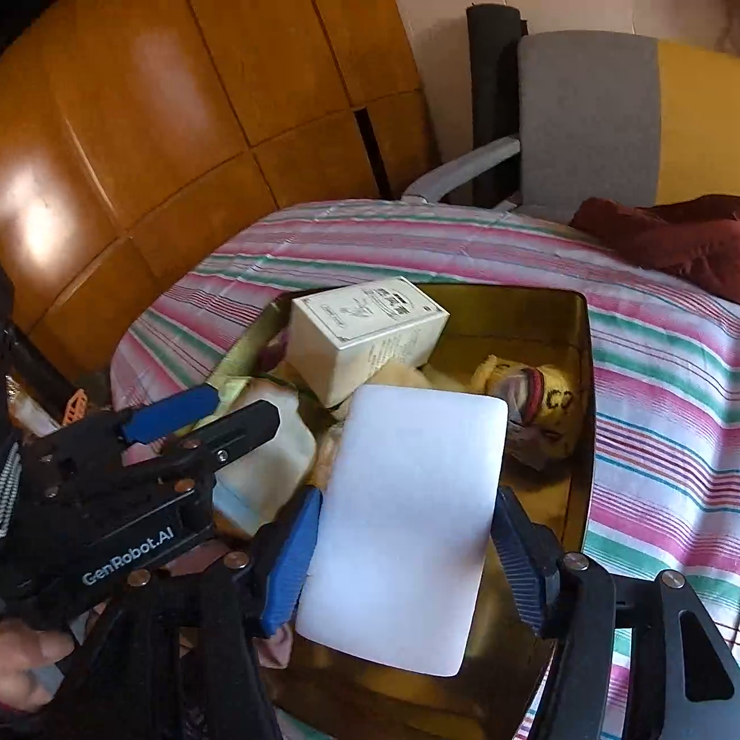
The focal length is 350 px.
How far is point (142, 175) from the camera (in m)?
0.504
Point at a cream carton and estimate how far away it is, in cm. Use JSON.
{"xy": [365, 336], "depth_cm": 19.3}
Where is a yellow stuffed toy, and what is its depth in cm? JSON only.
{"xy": [536, 399], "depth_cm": 16.9}
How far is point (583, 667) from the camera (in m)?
0.043
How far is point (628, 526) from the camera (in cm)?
15.9
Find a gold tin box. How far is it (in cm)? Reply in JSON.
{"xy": [579, 399], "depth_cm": 16.8}
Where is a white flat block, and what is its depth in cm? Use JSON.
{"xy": [405, 524], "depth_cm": 10.7}
